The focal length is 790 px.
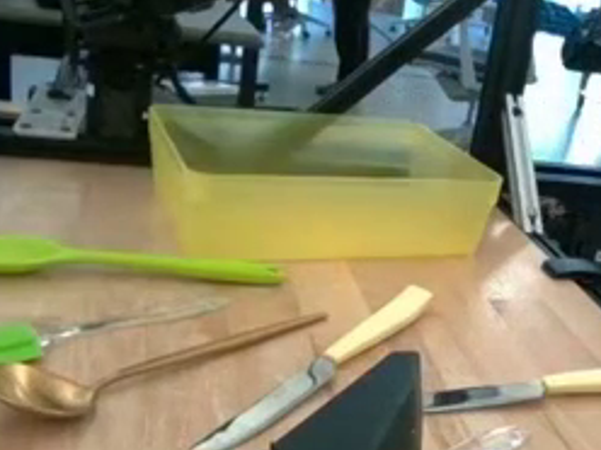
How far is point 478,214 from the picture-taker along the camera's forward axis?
0.619 m

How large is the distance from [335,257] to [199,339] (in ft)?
0.502

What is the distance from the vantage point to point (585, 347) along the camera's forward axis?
0.514 meters

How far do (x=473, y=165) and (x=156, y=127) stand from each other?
0.853 feet

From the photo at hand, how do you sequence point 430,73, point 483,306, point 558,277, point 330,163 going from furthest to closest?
point 430,73 → point 330,163 → point 558,277 → point 483,306

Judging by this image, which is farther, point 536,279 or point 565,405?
point 536,279

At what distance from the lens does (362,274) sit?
0.589 meters

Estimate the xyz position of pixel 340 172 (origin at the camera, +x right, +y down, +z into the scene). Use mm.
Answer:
(42, -50, 767)

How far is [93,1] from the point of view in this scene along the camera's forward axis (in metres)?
0.548

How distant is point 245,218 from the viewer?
0.565m

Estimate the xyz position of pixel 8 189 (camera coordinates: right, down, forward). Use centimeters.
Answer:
(-22.2, -2.7, 66.8)

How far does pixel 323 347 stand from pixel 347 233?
12.6cm

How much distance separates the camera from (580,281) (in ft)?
2.038

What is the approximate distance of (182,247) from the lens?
595 mm

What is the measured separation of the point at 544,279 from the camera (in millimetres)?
614

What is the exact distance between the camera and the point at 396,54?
2.469ft

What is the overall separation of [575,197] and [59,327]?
57.5 centimetres

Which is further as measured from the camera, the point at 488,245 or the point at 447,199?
the point at 488,245

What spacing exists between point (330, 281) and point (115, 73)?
0.990 feet

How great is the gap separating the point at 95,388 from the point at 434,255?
30.2cm

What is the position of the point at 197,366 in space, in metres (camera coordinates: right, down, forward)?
(-0.055, 0.079, 0.456)

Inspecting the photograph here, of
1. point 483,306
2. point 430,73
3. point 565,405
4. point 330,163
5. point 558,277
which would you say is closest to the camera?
point 565,405
